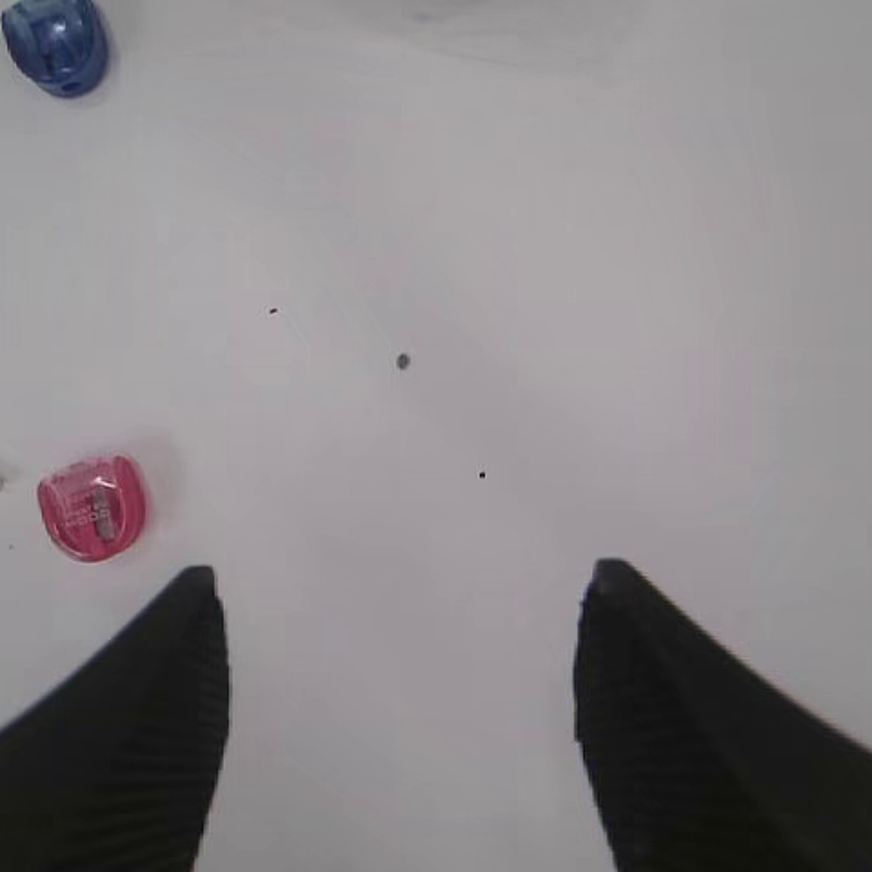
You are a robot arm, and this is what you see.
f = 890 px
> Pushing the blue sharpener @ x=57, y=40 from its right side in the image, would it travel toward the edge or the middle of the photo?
the edge
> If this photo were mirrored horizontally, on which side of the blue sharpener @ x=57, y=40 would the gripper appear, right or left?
left
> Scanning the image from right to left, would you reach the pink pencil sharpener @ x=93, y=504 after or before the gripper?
after
